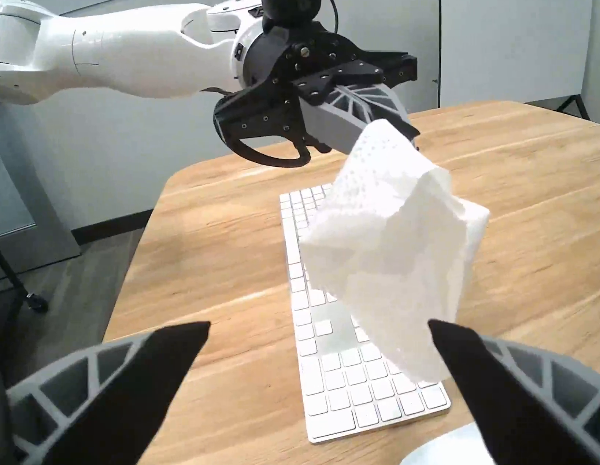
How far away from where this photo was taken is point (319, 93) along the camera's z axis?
20.3cm

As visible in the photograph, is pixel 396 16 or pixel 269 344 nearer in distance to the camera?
pixel 269 344

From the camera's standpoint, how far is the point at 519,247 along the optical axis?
0.410 meters

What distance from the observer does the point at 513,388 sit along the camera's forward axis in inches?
2.74

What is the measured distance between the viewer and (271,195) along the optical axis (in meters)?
0.621

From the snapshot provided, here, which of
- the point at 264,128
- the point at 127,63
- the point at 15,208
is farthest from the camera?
the point at 15,208

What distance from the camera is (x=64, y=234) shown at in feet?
6.305

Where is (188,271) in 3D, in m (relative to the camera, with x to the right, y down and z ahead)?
(-0.149, 0.051, 0.475)

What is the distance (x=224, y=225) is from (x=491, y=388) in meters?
0.511

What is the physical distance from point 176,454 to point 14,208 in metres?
2.105

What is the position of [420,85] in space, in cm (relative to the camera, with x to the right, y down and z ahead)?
(75.2, -93.0, 215.3)

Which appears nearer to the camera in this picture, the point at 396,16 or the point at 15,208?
the point at 15,208

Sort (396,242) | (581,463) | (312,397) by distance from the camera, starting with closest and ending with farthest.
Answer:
1. (581,463)
2. (396,242)
3. (312,397)

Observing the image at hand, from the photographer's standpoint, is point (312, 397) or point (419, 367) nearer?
point (419, 367)

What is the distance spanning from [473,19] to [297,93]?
2128mm

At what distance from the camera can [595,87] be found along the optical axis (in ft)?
6.980

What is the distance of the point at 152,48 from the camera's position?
0.324 metres

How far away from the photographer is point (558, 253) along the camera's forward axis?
390 mm

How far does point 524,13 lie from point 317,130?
239.0cm

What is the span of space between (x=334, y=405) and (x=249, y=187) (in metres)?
0.462

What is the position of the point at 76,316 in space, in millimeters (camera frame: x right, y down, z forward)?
(-1027, 381, 1565)

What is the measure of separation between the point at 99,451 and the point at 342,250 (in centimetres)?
13.9

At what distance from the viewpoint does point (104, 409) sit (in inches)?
2.73
